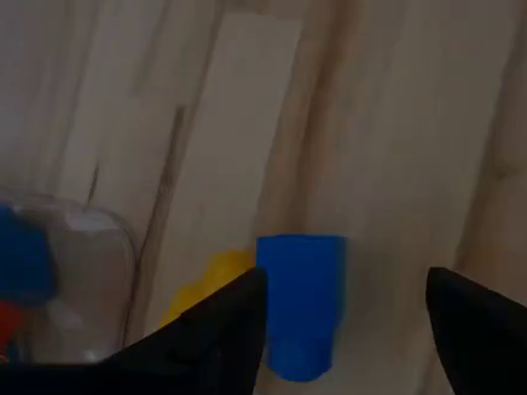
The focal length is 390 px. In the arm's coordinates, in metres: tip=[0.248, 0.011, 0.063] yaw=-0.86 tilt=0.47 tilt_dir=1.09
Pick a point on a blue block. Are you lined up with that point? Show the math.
Blue block: at (300, 302)
Going straight down, the gripper lands at: (368, 276)
Gap right in the image ≈ -0.024 m
Gap up in the image ≈ -0.007 m
Image right, in the arm's axes = (cos(yaw), sin(yaw)) = (cos(-0.86), sin(-0.86)) = (0.652, -0.758)
Image up, in the arm's axes = (-sin(yaw), cos(yaw)) = (0.758, 0.652)
Move = gap right × image right + gap up × image up = -0.024 × (0.652, -0.758) + (-0.007) × (0.758, 0.652) = (-0.021, 0.014) m
New position = tip + move = (0.248, 0.011) + (-0.021, 0.014) = (0.227, 0.025) m
Length of the move = √((-0.021)² + 0.014²) = 0.025 m
Lined up (within 0.02 m)? 0.025 ≥ 0.02, so no
